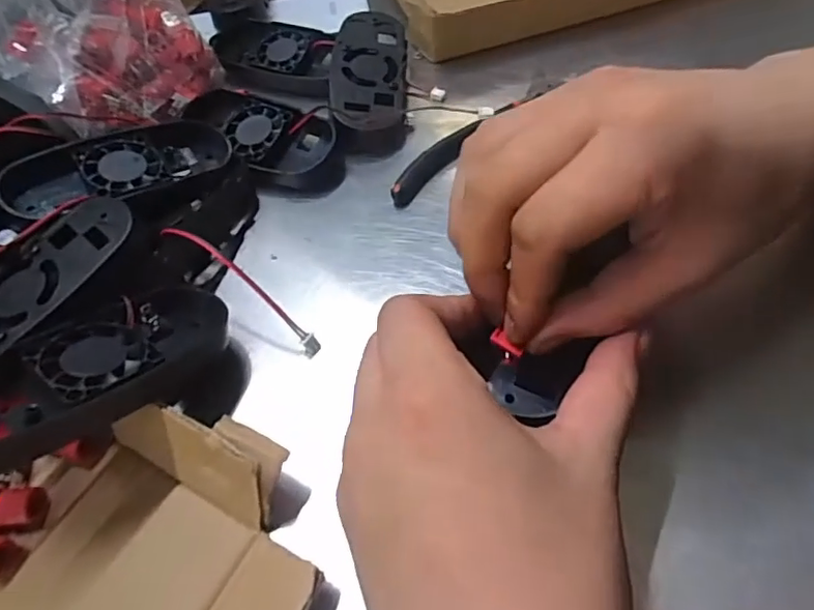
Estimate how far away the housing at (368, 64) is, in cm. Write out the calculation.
Endpoints: (368, 11), (368, 131)
Actual size ≈ 7.8 cm
Size in pixels = 131 − 11 = 120 px
Focal length ≈ 590 px
Depth = focal length × actual size ÷ size in pixels = 590 × 7.8 ÷ 120 = 38.4 cm
